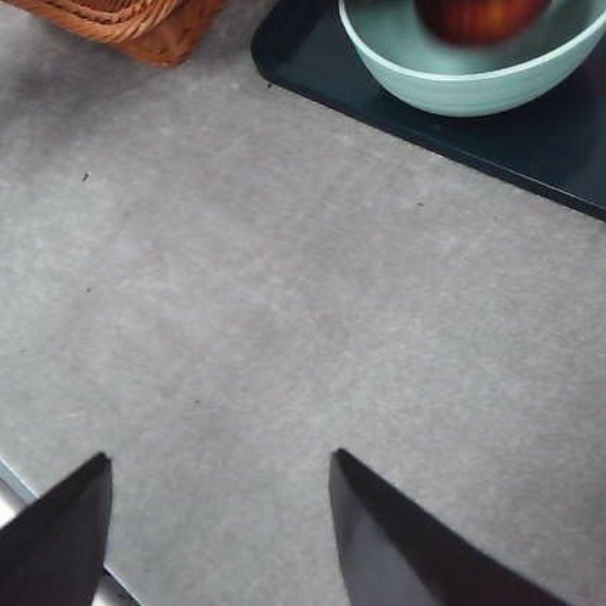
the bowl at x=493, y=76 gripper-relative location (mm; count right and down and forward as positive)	(112, -68, 178)
